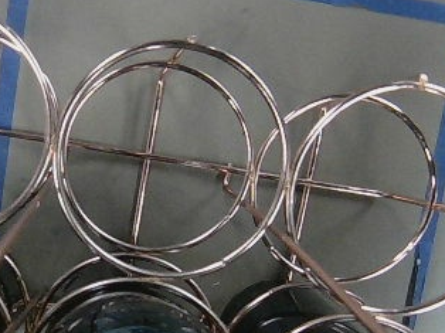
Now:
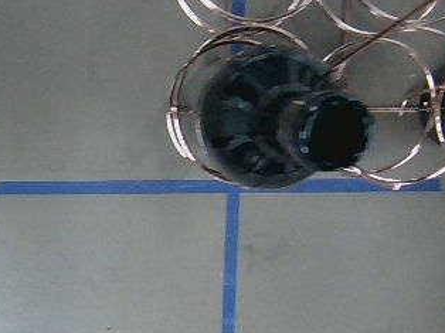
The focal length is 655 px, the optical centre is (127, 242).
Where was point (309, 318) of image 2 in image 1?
out of view
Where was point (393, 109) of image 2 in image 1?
hidden
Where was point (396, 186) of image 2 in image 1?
out of view
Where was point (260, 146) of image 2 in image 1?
out of view
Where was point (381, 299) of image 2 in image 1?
out of view
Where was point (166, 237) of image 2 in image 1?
out of view
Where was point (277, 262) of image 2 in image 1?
out of view
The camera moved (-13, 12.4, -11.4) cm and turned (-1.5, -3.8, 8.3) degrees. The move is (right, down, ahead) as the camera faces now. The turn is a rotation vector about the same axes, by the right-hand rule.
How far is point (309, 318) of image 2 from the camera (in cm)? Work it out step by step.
In image 1: out of view, so can't triangulate
Estimated depth: about 50.2 cm
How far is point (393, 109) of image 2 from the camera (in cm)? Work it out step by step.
In image 1: hidden, so can't triangulate
Estimated depth: about 47.1 cm
